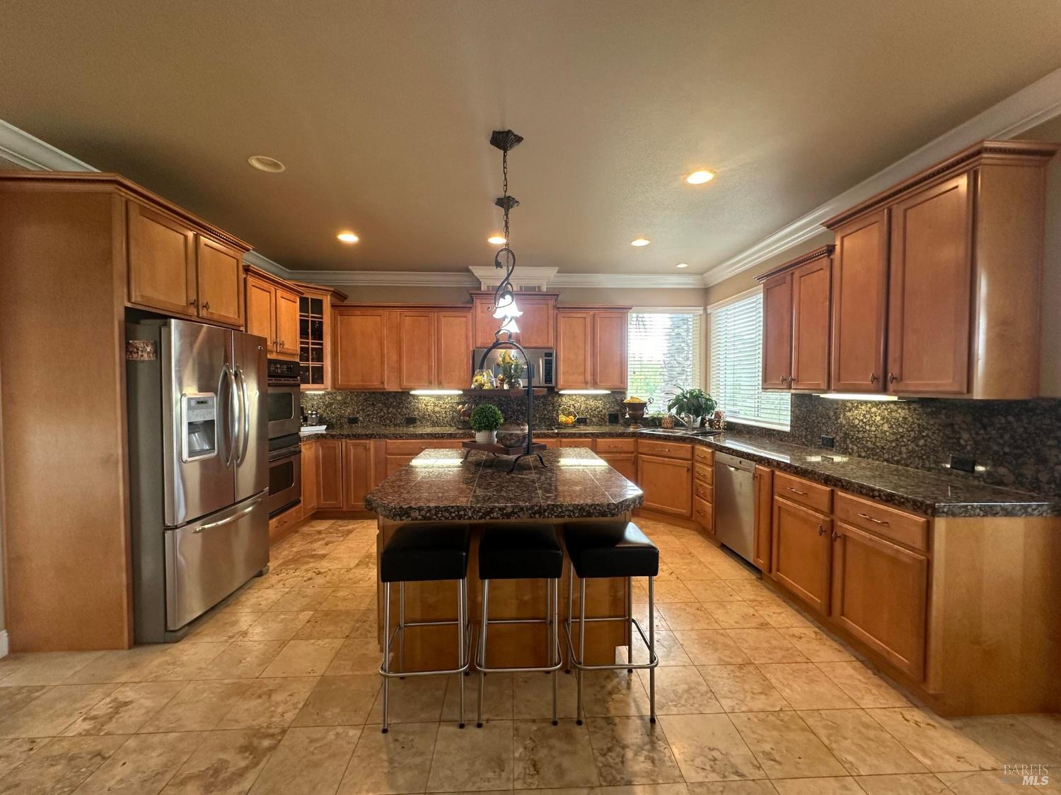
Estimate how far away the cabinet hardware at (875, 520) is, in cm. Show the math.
Endpoints: (857, 513), (889, 525)
Physical size ~ 16.4 cm
Size in pixels = sqrt((889 - 857)**2 + (525 - 513)**2) = 34 px
Focal length ~ 430 px
Depth = focal length * physical size / size in pixels = 430 * 16.4 / 34 = 207.4 cm
